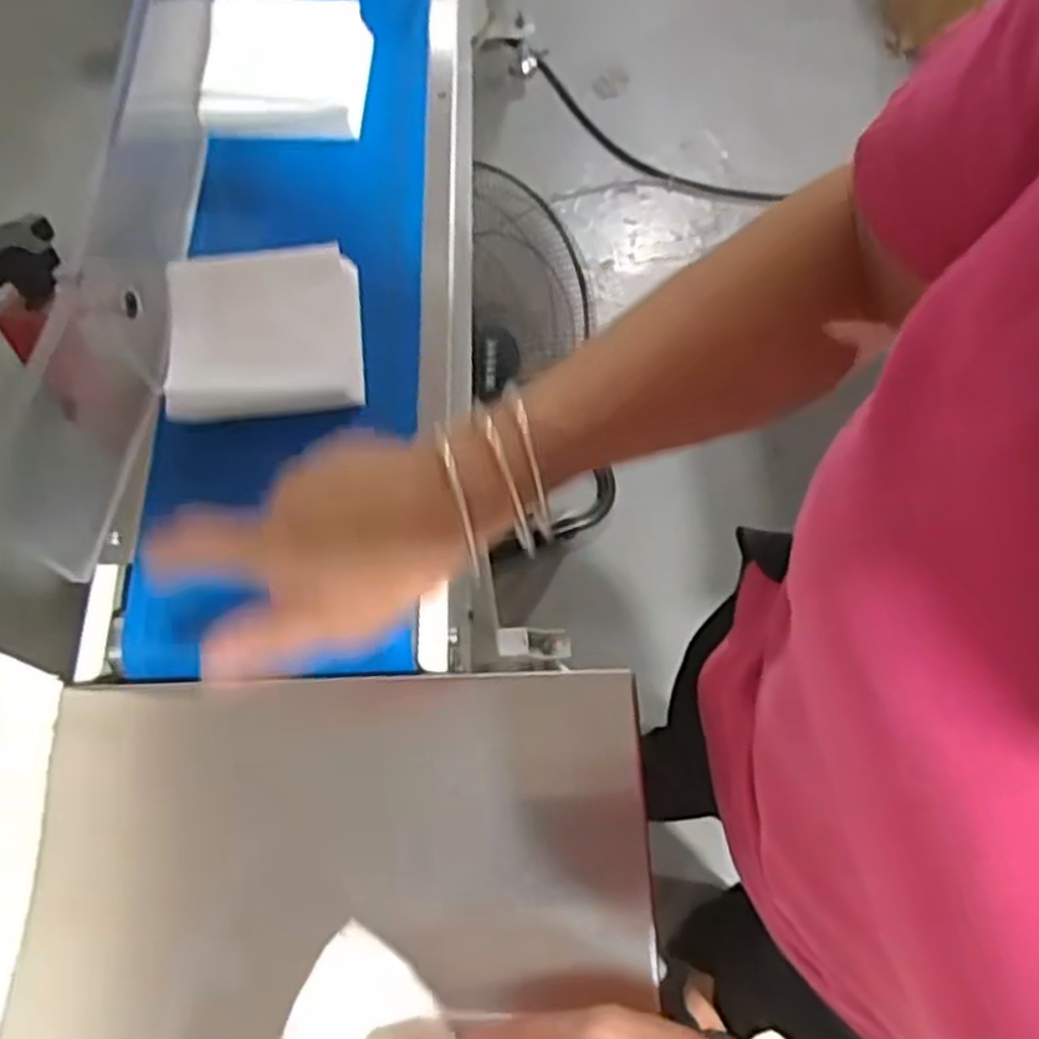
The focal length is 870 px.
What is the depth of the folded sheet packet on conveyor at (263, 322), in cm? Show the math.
Edges: (169, 333), (362, 333)
Physical size ≈ 11.4 cm
Size in pixels = 362 − 169 = 193 px
Distance from the camera = focal length × physical size ÷ size in pixels = 870 × 11.4 ÷ 193 = 51.4 cm
